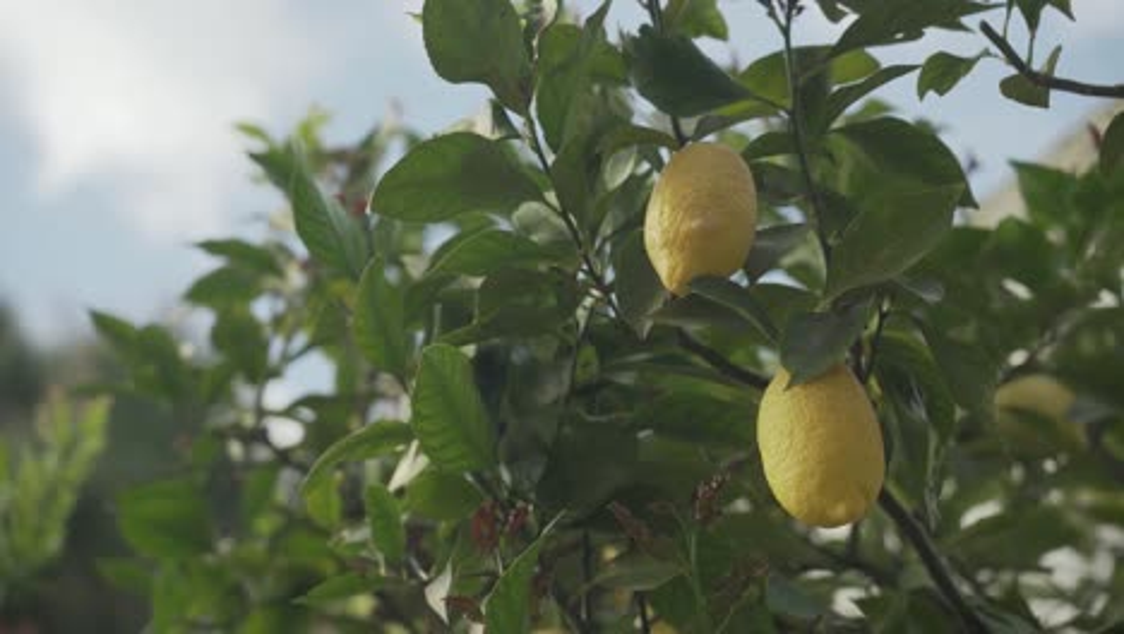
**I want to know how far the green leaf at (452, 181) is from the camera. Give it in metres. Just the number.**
1.098

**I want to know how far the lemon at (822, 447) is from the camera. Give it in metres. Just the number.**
0.942

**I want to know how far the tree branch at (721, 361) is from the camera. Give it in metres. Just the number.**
1.128

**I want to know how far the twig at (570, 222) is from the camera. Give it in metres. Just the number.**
1.109

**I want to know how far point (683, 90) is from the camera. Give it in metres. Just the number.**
1.027

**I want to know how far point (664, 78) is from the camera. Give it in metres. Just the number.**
1.028

